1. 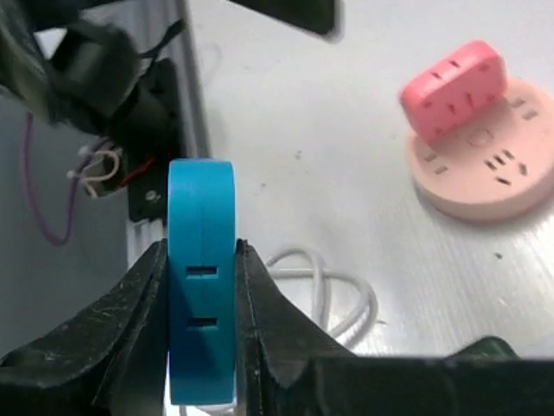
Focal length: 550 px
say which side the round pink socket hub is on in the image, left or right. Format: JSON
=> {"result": "right"}
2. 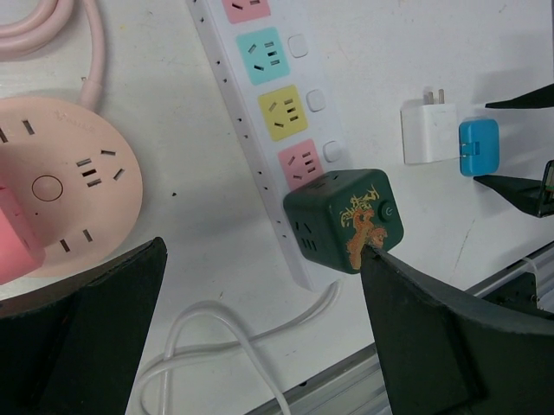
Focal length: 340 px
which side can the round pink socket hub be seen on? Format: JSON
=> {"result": "left"}
